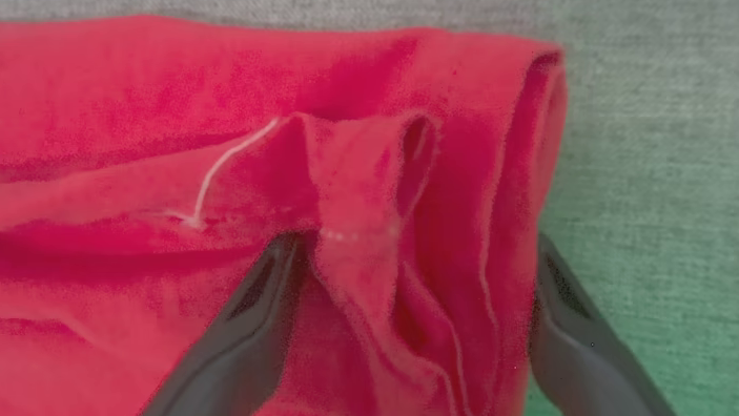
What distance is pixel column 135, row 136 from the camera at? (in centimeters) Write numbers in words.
Eleven centimetres

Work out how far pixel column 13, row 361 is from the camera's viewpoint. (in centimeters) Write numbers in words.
Twelve centimetres

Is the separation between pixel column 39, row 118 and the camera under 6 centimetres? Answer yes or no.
No

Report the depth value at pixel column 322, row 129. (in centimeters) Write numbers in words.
Nine centimetres

